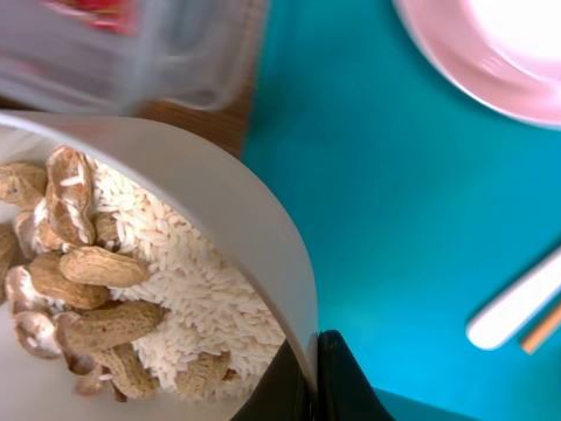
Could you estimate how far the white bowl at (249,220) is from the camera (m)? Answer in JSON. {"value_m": 0.083}
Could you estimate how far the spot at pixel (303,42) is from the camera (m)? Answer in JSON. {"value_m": 0.207}
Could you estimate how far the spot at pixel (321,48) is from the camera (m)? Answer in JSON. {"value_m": 0.206}
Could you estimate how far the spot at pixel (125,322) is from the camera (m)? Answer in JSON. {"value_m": 0.108}
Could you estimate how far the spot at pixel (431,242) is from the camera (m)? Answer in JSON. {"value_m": 0.221}
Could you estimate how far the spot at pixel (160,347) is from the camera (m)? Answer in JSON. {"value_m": 0.114}
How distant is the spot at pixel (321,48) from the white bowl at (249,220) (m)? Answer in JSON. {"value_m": 0.155}
